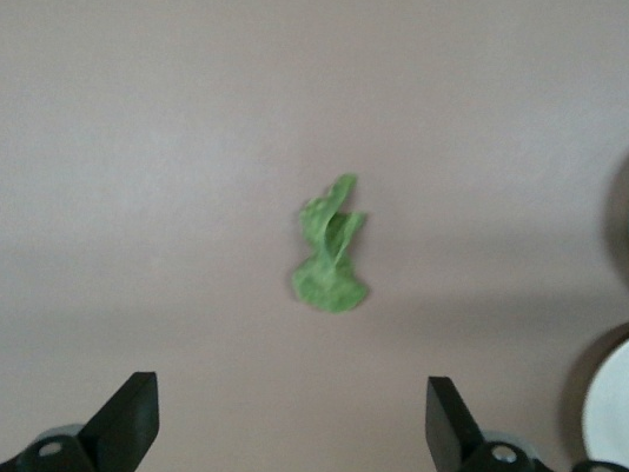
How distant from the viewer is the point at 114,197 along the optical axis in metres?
0.459

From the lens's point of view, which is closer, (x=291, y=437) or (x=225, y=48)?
(x=225, y=48)

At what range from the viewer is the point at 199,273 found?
46.2 cm

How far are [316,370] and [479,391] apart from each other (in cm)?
16.7

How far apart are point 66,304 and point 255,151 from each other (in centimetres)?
24.9

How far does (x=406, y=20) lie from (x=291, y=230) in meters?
0.232

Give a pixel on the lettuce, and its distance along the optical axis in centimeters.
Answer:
(330, 250), 42.3 centimeters

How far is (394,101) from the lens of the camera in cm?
44.0

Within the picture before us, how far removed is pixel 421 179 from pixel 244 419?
30.2 centimetres

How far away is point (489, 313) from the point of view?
45.3 cm

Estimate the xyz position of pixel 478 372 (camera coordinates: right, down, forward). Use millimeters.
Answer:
(165, 137, 458)

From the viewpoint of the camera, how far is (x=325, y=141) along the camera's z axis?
0.446m

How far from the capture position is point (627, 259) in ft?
1.451

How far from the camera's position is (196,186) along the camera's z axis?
0.455 meters

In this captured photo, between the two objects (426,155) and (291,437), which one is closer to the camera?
(426,155)

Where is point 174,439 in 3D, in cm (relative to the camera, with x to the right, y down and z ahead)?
(-14.4, 21.1, 47.7)

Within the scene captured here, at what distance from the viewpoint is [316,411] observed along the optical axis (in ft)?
1.536
